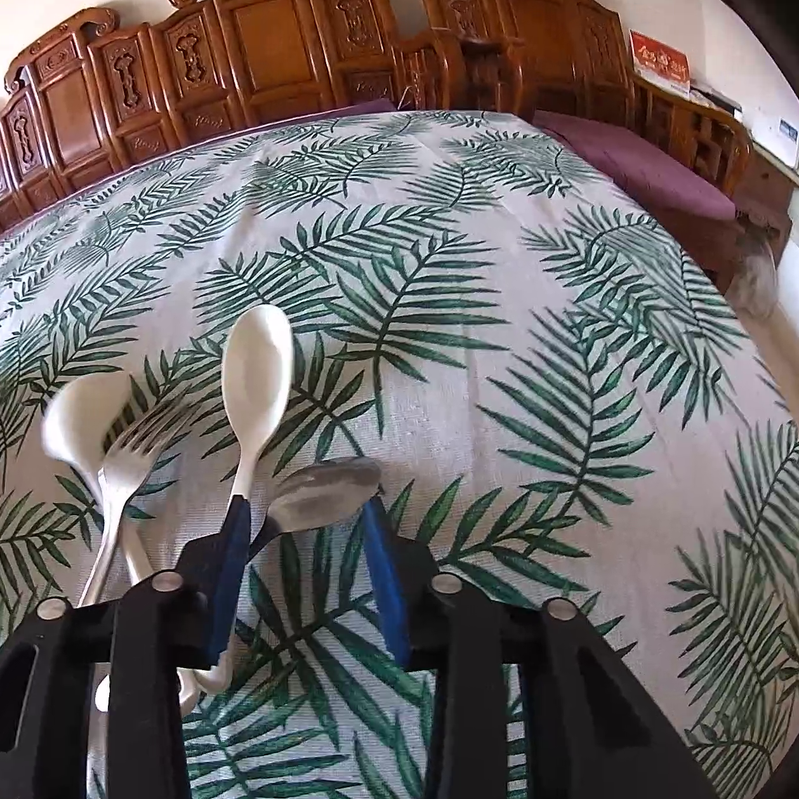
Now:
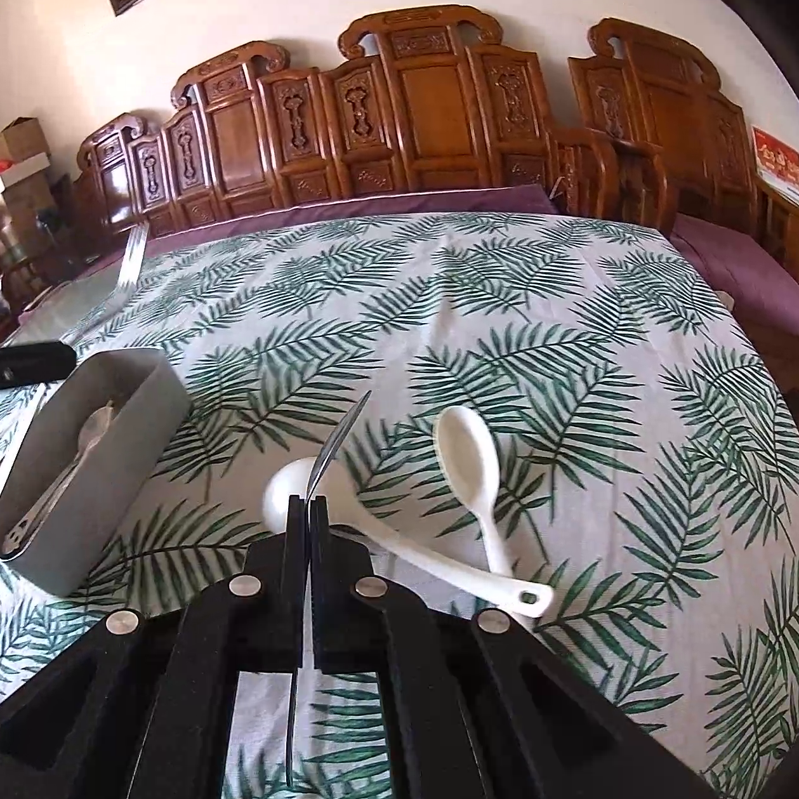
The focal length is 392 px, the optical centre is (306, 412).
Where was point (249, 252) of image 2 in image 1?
[67, 218]
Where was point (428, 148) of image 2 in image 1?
[264, 81]
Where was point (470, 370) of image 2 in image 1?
[266, 271]
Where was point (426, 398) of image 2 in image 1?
[212, 314]
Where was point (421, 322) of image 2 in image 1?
[217, 236]
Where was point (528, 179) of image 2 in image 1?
[374, 95]
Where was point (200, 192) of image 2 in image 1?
[40, 174]
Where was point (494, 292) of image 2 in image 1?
[306, 189]
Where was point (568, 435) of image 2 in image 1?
[396, 318]
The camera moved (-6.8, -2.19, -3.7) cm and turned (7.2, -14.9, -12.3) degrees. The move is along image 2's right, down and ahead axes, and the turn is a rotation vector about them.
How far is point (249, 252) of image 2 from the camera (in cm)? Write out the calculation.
Same point in image 1: (67, 218)
Lens distortion: too large to triangulate
Estimated depth ≈ 58.2 cm
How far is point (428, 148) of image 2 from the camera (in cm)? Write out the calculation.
Same point in image 1: (264, 81)
Lens distortion: too large to triangulate
Estimated depth ≈ 93.3 cm
